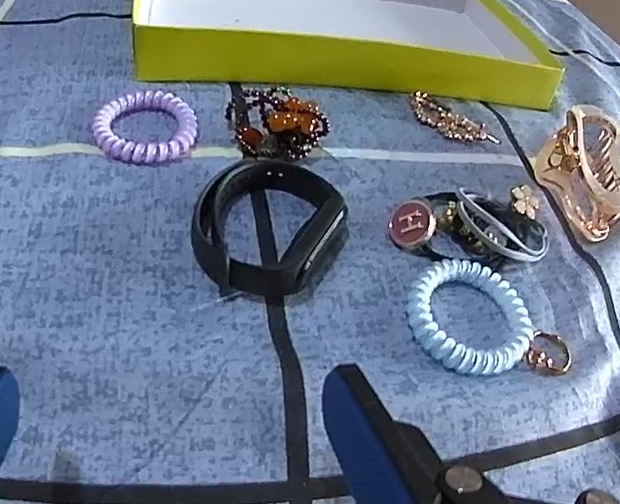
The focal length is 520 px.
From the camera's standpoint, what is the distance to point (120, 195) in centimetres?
20.5

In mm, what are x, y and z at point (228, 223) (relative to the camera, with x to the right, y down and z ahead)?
(-32, -11, 207)

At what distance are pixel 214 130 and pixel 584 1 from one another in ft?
3.788

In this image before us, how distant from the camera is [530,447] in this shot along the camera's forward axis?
16.6cm

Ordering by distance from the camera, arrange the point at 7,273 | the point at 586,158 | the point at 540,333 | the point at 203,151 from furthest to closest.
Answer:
1. the point at 586,158
2. the point at 203,151
3. the point at 540,333
4. the point at 7,273

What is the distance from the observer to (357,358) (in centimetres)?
17.7

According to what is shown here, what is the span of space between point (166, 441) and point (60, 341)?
5.0 cm

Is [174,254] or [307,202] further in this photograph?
[307,202]

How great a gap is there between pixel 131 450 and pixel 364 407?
3.14 inches

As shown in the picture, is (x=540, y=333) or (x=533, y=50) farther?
(x=533, y=50)

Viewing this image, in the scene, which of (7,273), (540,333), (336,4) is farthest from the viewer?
(336,4)

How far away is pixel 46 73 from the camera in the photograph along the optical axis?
0.839 ft

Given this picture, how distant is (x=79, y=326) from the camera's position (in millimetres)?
161

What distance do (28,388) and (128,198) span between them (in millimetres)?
93

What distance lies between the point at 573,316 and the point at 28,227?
0.777 ft

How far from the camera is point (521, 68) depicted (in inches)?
11.76

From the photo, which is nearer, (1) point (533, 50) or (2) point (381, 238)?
(2) point (381, 238)

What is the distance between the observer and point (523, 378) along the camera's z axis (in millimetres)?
184

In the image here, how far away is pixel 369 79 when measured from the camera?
28.9 centimetres

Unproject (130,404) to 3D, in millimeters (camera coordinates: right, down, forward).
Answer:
(-53, 48, 148)

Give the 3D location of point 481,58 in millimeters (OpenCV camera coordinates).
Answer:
(109, -112, 287)

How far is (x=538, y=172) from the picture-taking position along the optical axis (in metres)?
0.274

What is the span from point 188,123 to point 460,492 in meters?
0.205
